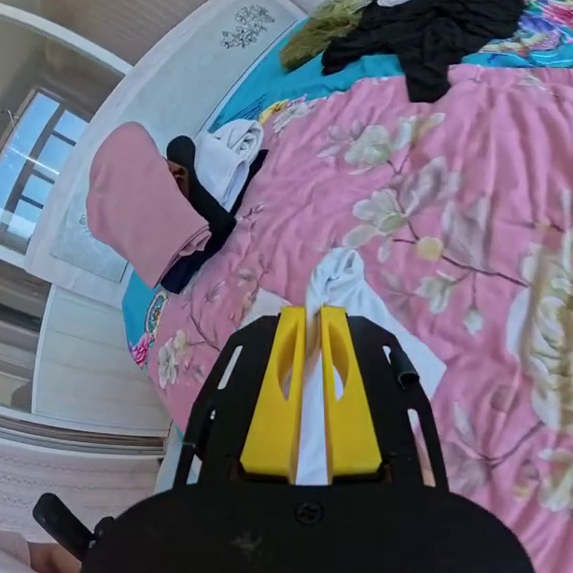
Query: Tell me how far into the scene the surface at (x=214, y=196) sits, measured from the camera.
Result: About 59.8 cm.
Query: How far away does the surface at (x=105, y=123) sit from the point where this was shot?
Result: The camera is 96.3 cm from the surface at (x=105, y=123).
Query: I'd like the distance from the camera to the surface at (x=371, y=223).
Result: Its depth is about 37.5 cm.
